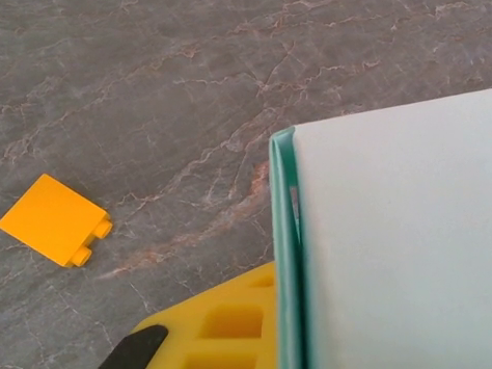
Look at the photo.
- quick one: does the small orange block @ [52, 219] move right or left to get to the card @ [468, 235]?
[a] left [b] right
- [b] right
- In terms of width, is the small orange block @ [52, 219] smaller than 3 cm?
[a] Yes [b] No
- [b] No
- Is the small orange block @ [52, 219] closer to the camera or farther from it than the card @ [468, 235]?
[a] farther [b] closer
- [a] farther
